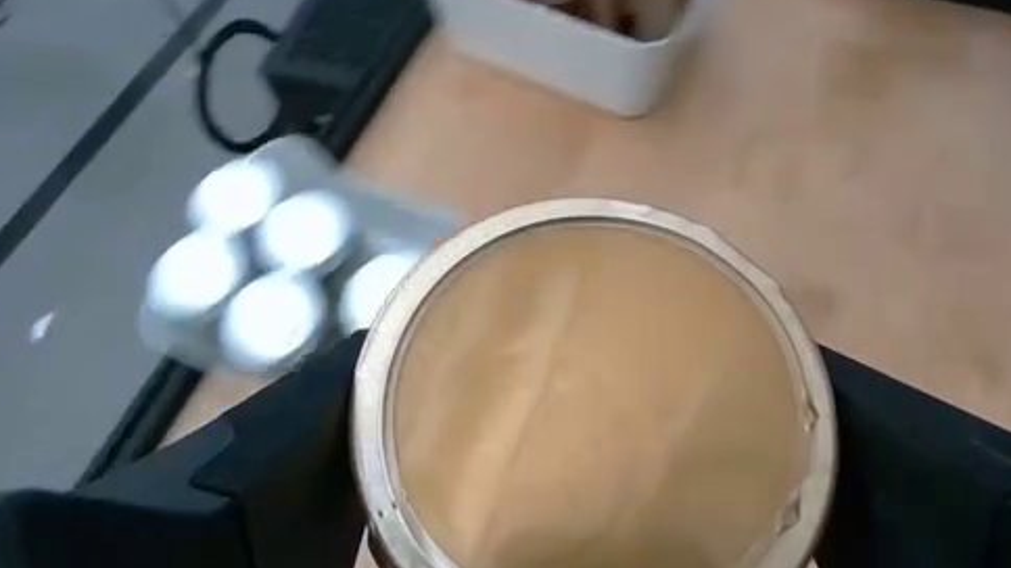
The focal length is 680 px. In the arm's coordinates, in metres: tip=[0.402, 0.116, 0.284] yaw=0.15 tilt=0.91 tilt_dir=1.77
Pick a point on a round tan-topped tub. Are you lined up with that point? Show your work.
Round tan-topped tub: at (588, 416)
Where the gripper would land if it went straight down: (569, 370)
Offset right in the picture ≈ 0.001 m
Offset up in the picture ≈ -0.013 m
Picture right, in the arm's axes = (cos(yaw), sin(yaw)) = (cos(0.15), sin(0.15)) = (0.989, 0.149)
Picture up, in the arm's axes = (-sin(yaw), cos(yaw)) = (-0.149, 0.989)
Move = offset right * picture right + offset up * picture up = 0.001 * (0.989, 0.149) + (-0.013) * (-0.149, 0.989) = (0.003, -0.013) m
Goal = tip + move = (0.402, 0.116) + (0.003, -0.013) = (0.405, 0.103) m
Length of the move = sqrt(0.003^2 + (-0.013)^2) = 0.013 m
Lined up (within 0.02 m)? 0.013 < 0.02, so yes
